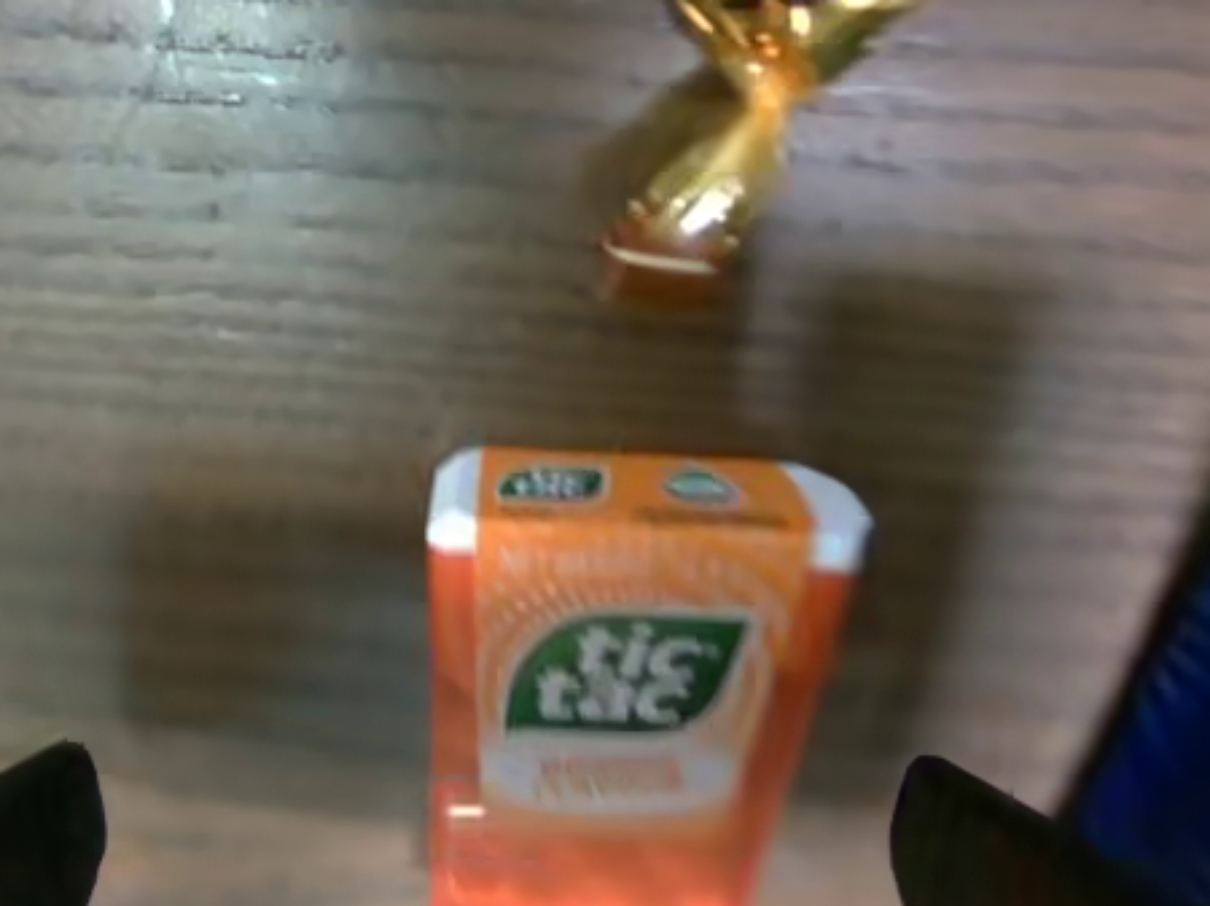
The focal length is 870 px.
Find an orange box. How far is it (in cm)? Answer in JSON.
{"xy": [643, 576], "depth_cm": 7.8}
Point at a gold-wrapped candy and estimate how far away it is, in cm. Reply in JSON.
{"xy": [781, 44], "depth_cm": 7.1}
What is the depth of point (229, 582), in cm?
9.5
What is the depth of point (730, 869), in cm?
9.4
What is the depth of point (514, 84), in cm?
7.3
